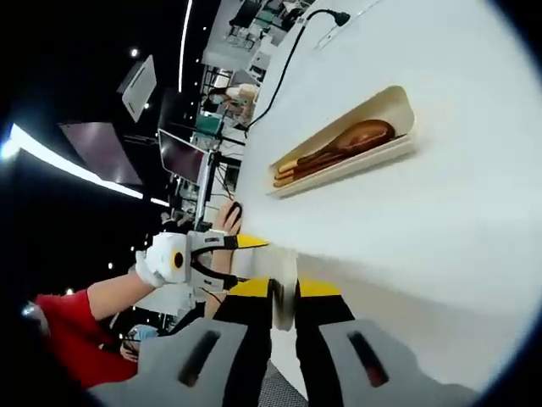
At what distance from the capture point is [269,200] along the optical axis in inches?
12.87

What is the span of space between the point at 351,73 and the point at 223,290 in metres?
0.362

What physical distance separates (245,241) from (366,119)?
0.752 feet

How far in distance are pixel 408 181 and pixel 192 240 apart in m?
0.287

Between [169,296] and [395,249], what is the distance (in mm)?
3389

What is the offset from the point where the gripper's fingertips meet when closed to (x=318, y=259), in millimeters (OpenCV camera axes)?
(28, 10, 49)

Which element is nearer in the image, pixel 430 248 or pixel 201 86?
pixel 430 248

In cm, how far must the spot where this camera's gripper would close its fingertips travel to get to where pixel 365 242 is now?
6.1

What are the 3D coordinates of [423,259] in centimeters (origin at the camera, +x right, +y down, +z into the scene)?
(9.2, 3.9, 8.3)

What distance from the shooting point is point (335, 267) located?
15.2 cm

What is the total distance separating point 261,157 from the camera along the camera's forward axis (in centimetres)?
44.0

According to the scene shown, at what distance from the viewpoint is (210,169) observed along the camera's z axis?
2.040ft

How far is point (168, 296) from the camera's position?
227.8 centimetres

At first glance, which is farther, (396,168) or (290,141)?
(290,141)

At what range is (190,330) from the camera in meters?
0.047

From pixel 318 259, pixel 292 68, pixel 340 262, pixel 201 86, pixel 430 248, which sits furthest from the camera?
pixel 201 86

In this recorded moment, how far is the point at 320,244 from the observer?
0.179 meters

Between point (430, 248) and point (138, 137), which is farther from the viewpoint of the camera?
point (138, 137)

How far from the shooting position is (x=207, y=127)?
1.681m

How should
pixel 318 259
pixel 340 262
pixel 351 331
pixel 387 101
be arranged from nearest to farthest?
pixel 351 331, pixel 387 101, pixel 340 262, pixel 318 259

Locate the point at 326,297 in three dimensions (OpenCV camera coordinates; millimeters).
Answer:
(24, 51, 80)

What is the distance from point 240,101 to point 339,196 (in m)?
2.213

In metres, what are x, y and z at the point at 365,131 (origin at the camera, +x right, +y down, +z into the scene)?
(0.072, -0.056, 0.132)

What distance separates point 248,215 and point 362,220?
320 mm

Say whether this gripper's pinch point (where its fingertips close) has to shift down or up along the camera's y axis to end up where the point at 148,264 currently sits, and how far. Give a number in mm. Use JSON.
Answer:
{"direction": "down", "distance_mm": 37}

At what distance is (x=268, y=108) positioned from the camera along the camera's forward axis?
47.2 cm

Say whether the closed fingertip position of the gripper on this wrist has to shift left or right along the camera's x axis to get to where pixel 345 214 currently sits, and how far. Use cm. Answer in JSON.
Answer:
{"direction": "right", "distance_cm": 5.0}
